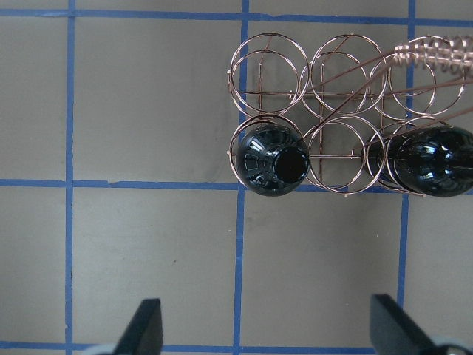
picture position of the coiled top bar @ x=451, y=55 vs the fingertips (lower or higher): higher
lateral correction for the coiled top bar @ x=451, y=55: right
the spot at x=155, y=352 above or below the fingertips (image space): below
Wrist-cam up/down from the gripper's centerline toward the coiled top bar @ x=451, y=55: up
